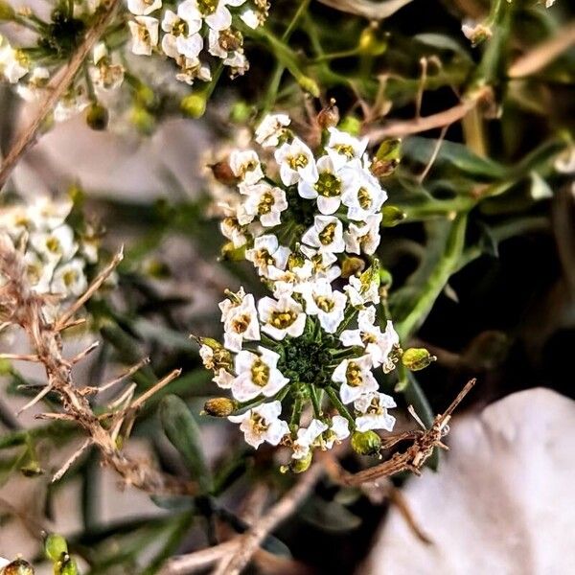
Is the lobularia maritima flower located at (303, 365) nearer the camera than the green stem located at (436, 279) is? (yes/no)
Yes
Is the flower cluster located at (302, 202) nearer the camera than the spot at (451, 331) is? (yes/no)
Yes
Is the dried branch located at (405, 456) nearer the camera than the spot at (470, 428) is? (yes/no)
Yes
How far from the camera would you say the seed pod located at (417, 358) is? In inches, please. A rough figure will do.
The seed pod located at (417, 358) sits about 5 in away.
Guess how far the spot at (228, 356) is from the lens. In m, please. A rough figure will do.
About 0.13 m.
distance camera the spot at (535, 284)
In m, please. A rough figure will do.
0.18 m or so.
